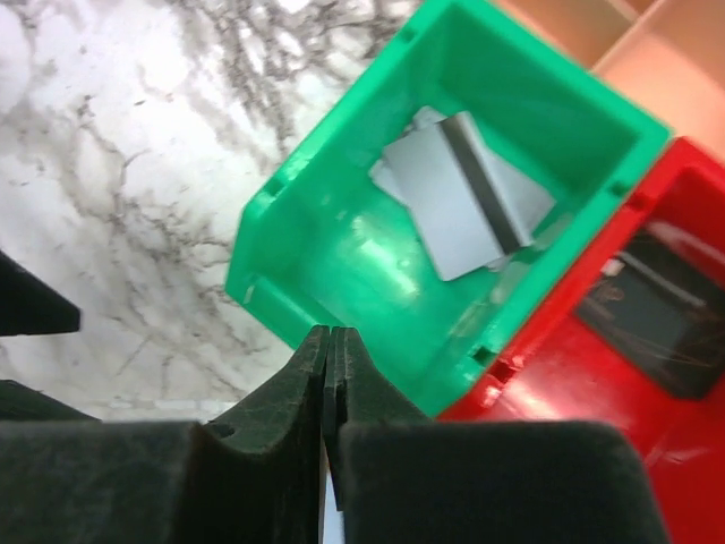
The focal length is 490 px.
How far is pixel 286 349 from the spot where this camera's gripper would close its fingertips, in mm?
139

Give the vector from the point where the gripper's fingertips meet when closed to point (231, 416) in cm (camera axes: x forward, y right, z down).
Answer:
(-6.8, -1.3, 0.5)

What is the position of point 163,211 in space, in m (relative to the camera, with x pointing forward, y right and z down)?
(0.296, -0.121, -0.037)

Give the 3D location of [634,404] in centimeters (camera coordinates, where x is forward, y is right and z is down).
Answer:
(26.2, 14.6, 7.1)

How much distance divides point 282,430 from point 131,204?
268 mm

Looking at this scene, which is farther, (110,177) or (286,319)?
(110,177)

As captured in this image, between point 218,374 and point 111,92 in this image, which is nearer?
point 218,374

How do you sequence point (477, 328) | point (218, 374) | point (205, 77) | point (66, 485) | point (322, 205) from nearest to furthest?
point (66, 485), point (477, 328), point (322, 205), point (218, 374), point (205, 77)

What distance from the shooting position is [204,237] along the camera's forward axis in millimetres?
292

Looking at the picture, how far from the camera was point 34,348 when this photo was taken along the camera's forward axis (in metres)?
0.291

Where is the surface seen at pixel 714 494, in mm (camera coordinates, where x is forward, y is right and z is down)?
(209, 151, 95)

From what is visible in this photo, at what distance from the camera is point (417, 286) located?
278 millimetres

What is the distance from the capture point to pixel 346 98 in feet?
0.707

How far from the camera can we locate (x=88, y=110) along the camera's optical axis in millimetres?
308

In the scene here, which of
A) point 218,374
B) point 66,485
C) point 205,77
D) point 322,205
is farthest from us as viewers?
point 205,77

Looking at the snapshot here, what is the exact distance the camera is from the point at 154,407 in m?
0.282

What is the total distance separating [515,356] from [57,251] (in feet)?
0.895

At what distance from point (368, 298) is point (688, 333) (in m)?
0.171

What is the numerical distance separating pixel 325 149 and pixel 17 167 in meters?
0.222

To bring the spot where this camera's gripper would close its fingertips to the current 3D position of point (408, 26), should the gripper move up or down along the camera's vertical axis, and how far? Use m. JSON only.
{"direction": "up", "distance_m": 0.128}

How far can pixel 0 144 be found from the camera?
1.013 feet

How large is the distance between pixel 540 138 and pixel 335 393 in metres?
0.213

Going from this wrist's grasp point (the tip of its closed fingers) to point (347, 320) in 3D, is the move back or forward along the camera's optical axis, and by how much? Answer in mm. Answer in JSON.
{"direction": "forward", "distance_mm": 129}

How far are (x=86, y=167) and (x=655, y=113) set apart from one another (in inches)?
13.00

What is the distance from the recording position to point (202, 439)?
1.31 inches

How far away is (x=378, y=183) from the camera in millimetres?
283

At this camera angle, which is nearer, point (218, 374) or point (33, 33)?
point (218, 374)
